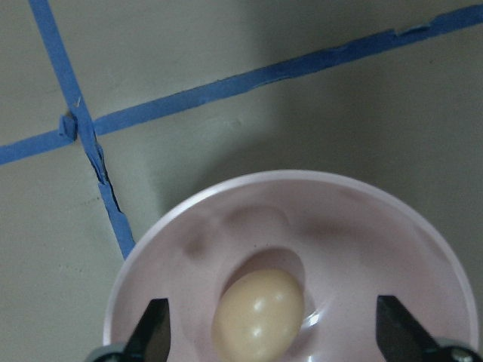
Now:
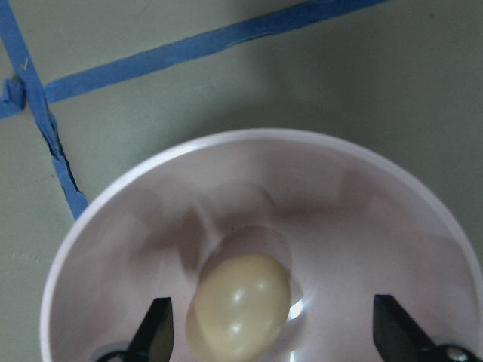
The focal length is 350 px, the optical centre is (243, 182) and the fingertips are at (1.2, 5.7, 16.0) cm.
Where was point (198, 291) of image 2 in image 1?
[223, 300]
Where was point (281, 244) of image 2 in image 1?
[297, 261]
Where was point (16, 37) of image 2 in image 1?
[70, 79]
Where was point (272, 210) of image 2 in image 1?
[291, 231]
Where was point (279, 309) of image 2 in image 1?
[294, 317]
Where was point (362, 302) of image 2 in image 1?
[371, 312]
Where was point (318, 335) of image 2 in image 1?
[331, 342]
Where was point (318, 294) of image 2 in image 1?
[331, 305]
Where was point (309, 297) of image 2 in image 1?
[323, 308]
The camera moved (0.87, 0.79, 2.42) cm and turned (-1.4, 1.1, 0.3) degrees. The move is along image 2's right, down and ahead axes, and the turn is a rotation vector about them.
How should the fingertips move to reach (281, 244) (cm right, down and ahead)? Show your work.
In image 1: (297, 261)
Lens distortion: small
With the camera's turn undone = (297, 261) rotated by (1.4, -1.1, -0.3) degrees = (290, 252)
Parallax in x = 290 - 281 = 9 px, too small to triangulate
Estimated depth ~ 17.7 cm
Right of the camera = (x - centre x) * depth / focal length = (281 - 243) * 17.7 / 350 = 1.9 cm
Down from the camera = (y - centre y) * depth / focal length = (244 - 182) * 17.7 / 350 = 3.1 cm
Offset = (right, down, depth) - fingertips = (1.9, 3.1, 17.7) - (1.2, 5.7, 16.0) = (0.7, -2.6, 1.7) cm
If I closed now, would that point be between the fingertips? no
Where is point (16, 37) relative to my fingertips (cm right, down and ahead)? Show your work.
In image 1: (70, 79)
Lens distortion: small
With the camera's turn undone = (70, 79) rotated by (1.4, -1.1, -0.3) degrees = (60, 70)
Parallax in x = 60 - 16 = 44 px
Pixels from centre = 60 - 243 = -183 px
Depth = (focal length * move right - pixels from centre * move ahead) / parallax = (350 * 0.87 - (-183) * 2.42) / 44 = (304.5 - (-442.86)) / 44 = 747.36 / 44 = 17.0 cm
Right of the camera = (x - centre x) * depth / focal length = (16 - 243) * 17.0 / 350 = -11.0 cm
Down from the camera = (y - centre y) * depth / focal length = (37 - 182) * 17.0 / 350 = -7.0 cm
Offset = (right, down, depth) - fingertips = (-11.0, -7.0, 17.0) - (1.2, 5.7, 16.0) = (-12.2, -12.7, 1.0) cm
If I closed now, would that point be between the fingertips? no
